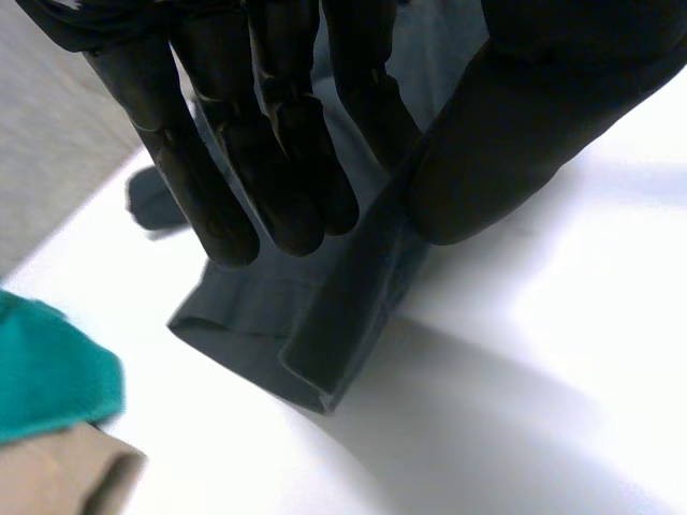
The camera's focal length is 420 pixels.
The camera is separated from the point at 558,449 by 7.0 in.
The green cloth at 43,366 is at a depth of 11.3 in.
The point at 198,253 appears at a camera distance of 14.6 in.
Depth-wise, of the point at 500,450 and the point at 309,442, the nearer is the point at 500,450.
